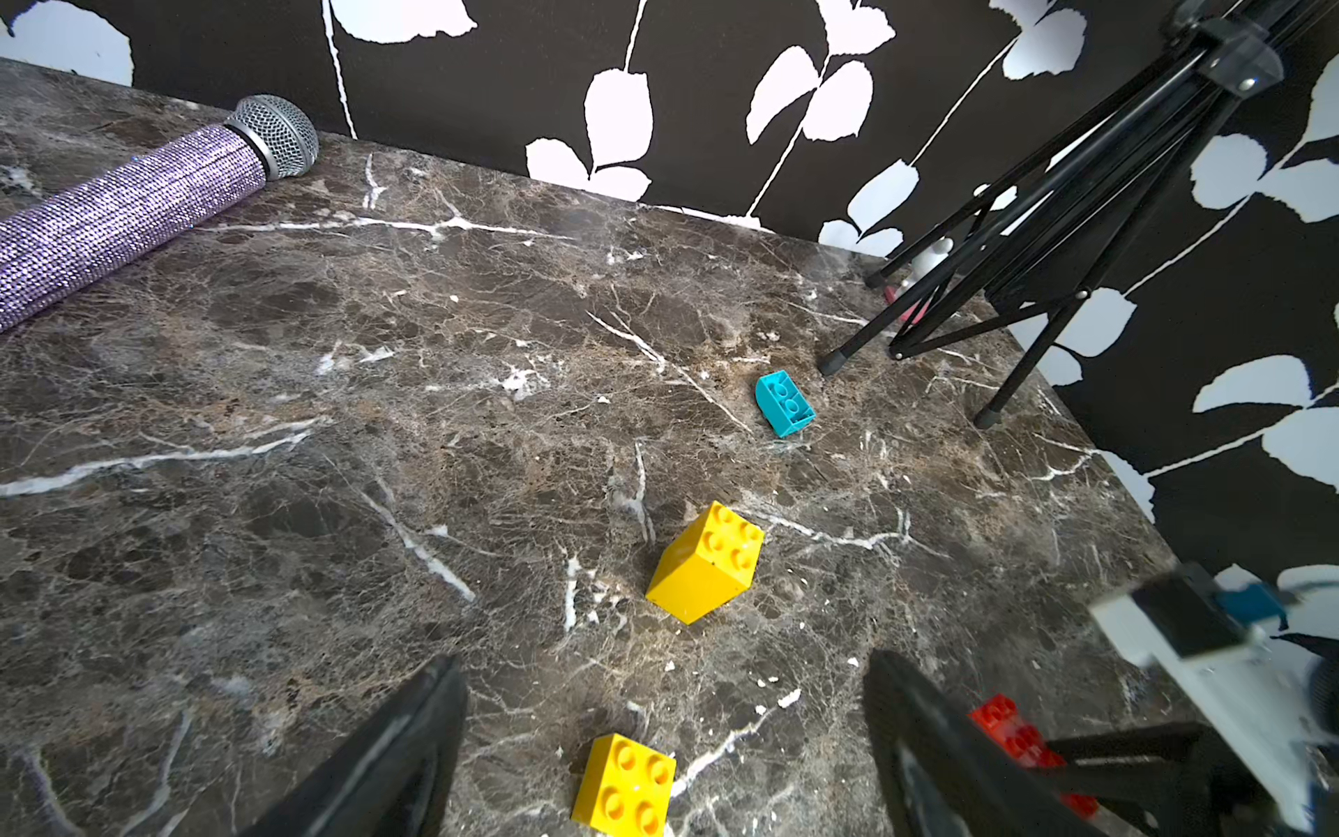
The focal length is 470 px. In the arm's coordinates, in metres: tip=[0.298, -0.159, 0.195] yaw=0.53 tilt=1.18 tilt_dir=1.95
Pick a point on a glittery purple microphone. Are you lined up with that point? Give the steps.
Glittery purple microphone: at (104, 222)
Going straight down, the gripper lands at: (526, 752)
Gap right in the image ≈ -0.275 m
Gap up in the image ≈ 0.215 m
Image right, in the arm's axes = (cos(yaw), sin(yaw)) = (cos(0.53), sin(0.53)) = (0.863, 0.506)
Image up, in the arm's axes = (-sin(yaw), cos(yaw)) = (-0.506, 0.863)
Move = gap right * image right + gap up * image up = -0.275 * (0.863, 0.506) + 0.215 * (-0.506, 0.863) = (-0.346, 0.046) m
Goal = tip + move = (0.298, -0.159) + (-0.346, 0.046) = (-0.048, -0.113) m
Distance to move = sqrt((-0.346)^2 + 0.046^2) = 0.349 m
Lined up (within 0.02 m)? 0.349 >= 0.02, so no
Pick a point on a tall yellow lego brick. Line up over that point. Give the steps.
Tall yellow lego brick: at (708, 562)
Going straight down, the gripper lands at: (526, 752)
Gap right in the image ≈ 0.065 m
Gap up in the image ≈ 0.068 m
Image right, in the arm's axes = (cos(yaw), sin(yaw)) = (cos(0.53), sin(0.53)) = (0.863, 0.506)
Image up, in the arm's axes = (-sin(yaw), cos(yaw)) = (-0.506, 0.863)
Move = gap right * image right + gap up * image up = 0.065 * (0.863, 0.506) + 0.068 * (-0.506, 0.863) = (0.022, 0.092) m
Goal = tip + move = (0.298, -0.159) + (0.022, 0.092) = (0.320, -0.067) m
Distance to move = sqrt(0.022^2 + 0.092^2) = 0.095 m
Lined up to begin with (within 0.02 m)? 0.095 >= 0.02, so no
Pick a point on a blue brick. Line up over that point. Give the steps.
Blue brick: at (788, 411)
Going straight down, the gripper lands at: (526, 752)
Gap right in the image ≈ 0.173 m
Gap up in the image ≈ 0.223 m
Image right, in the arm's axes = (cos(yaw), sin(yaw)) = (cos(0.53), sin(0.53)) = (0.863, 0.506)
Image up, in the arm's axes = (-sin(yaw), cos(yaw)) = (-0.506, 0.863)
Move = gap right * image right + gap up * image up = 0.173 * (0.863, 0.506) + 0.223 * (-0.506, 0.863) = (0.036, 0.280) m
Goal = tip + move = (0.298, -0.159) + (0.036, 0.280) = (0.334, 0.121) m
Distance to move = sqrt(0.036^2 + 0.280^2) = 0.282 m
Lined up to begin with (within 0.02 m)? 0.282 >= 0.02, so no
